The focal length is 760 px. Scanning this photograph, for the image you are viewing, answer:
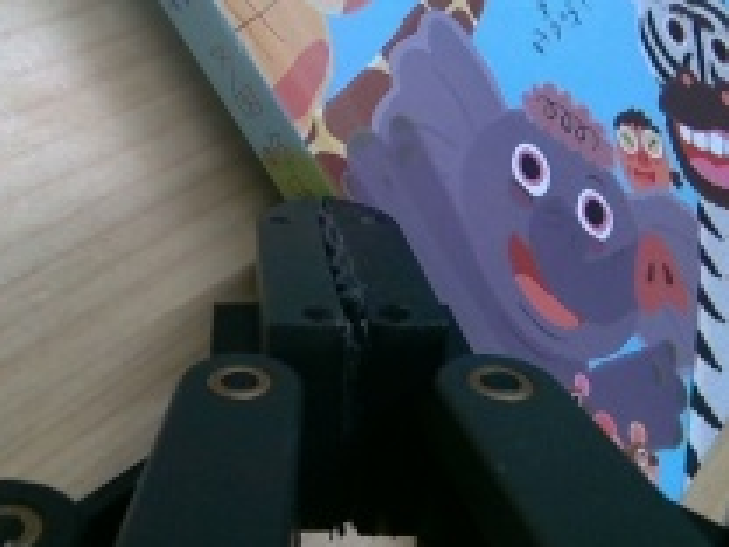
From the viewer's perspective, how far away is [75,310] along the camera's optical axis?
0.099 meters

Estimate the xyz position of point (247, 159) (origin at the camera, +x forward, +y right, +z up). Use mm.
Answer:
(120, -19, 18)

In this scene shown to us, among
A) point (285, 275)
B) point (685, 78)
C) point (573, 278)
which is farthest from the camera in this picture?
point (685, 78)

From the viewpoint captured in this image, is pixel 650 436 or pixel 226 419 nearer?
pixel 226 419

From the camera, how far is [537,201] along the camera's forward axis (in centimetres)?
12.9

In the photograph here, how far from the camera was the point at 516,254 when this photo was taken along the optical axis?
0.400ft

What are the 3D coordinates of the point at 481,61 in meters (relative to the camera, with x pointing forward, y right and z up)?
(0.127, 0.018, 0.035)

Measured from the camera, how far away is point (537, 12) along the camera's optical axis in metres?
0.143

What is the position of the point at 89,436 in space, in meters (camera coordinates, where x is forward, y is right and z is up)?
(0.097, -0.036, -0.022)

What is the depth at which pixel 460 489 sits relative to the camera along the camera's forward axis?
0.228 ft

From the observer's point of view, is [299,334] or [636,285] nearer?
[299,334]

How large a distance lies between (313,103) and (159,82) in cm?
2.9

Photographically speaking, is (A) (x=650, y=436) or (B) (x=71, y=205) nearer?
(B) (x=71, y=205)

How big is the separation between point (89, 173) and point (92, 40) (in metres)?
0.021

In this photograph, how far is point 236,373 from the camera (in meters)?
0.074

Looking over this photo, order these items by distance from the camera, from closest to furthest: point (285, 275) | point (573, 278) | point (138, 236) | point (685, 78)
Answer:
point (285, 275) < point (138, 236) < point (573, 278) < point (685, 78)

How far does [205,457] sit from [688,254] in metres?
0.123

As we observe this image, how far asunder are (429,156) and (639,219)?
0.180 feet

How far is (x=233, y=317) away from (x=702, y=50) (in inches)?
5.43

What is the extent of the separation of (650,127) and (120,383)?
0.116 meters

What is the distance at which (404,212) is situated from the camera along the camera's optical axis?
0.350 ft

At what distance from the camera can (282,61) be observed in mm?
98

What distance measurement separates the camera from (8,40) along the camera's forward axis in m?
0.100
